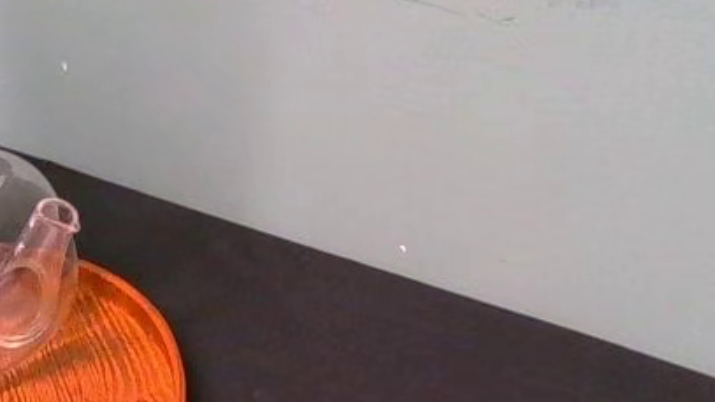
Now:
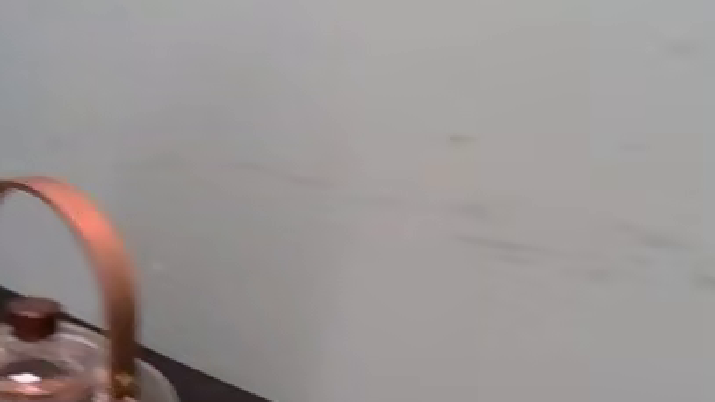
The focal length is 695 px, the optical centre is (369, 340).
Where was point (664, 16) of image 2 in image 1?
out of view
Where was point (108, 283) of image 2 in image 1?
out of view
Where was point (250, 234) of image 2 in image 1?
[158, 4]
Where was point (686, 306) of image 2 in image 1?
[702, 28]
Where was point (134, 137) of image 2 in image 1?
out of view
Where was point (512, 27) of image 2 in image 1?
out of view
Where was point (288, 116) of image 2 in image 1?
out of view
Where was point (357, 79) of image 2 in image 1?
out of view
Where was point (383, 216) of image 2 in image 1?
out of view
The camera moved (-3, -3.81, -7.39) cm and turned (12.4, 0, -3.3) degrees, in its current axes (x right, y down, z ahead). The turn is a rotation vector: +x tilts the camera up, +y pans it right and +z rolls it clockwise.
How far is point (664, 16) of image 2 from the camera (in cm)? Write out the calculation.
Match in image 1: out of view, so can't triangulate
Depth by eye: about 34.9 cm
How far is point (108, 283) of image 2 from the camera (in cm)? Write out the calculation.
Match in image 1: out of view, so can't triangulate
Depth by eye: about 31.3 cm
